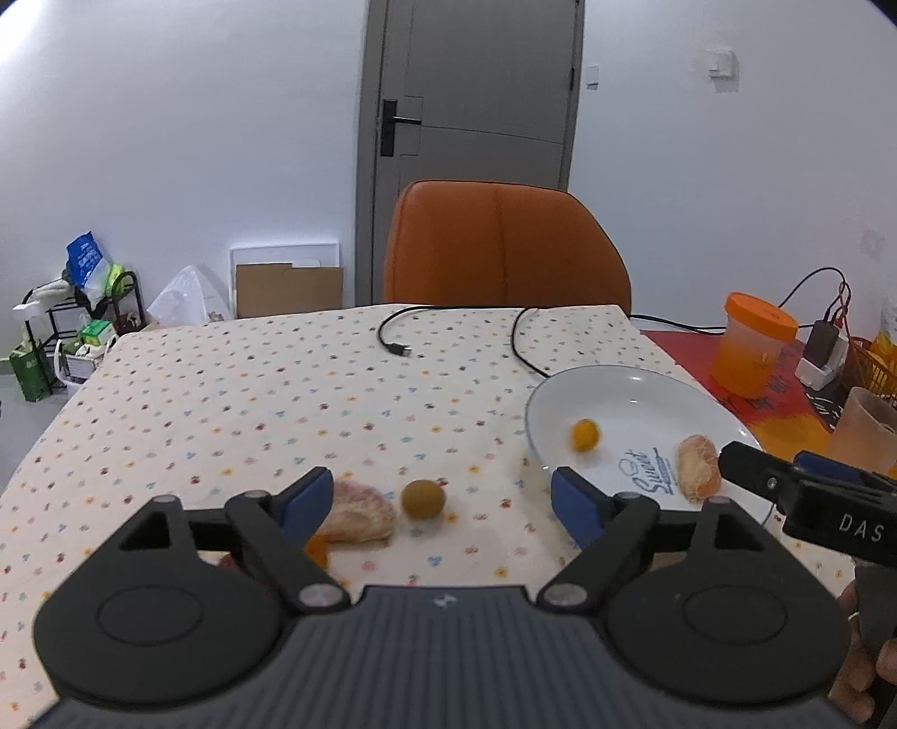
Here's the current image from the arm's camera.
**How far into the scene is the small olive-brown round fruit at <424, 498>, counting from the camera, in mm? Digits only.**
239

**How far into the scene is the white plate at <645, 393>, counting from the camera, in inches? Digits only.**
13.5

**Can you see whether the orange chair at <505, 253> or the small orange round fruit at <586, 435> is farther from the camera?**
orange chair

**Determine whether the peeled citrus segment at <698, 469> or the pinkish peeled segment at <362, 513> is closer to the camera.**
pinkish peeled segment

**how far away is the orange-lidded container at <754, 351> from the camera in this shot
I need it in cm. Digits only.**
37.7

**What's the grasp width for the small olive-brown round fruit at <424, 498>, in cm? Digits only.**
2.6

